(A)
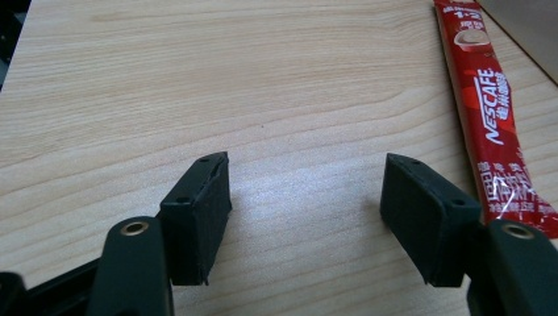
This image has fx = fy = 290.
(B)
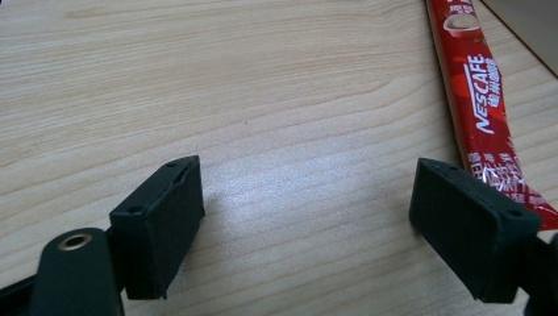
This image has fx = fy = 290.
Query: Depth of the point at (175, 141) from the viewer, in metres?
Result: 0.119 m.
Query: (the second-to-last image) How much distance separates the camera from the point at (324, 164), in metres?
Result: 0.119 m.
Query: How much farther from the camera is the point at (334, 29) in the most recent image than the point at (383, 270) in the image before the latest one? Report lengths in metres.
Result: 0.055 m.
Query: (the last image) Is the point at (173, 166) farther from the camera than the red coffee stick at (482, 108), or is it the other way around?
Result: The red coffee stick at (482, 108).
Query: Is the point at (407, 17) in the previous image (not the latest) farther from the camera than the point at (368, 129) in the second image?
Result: Yes.
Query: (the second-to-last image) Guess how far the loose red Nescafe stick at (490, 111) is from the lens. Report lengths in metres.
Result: 0.118 m.
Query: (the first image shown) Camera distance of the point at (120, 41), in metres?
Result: 0.155 m.
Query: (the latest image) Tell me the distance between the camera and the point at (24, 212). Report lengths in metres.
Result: 0.104 m.
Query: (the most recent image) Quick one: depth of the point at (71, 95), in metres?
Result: 0.131 m.
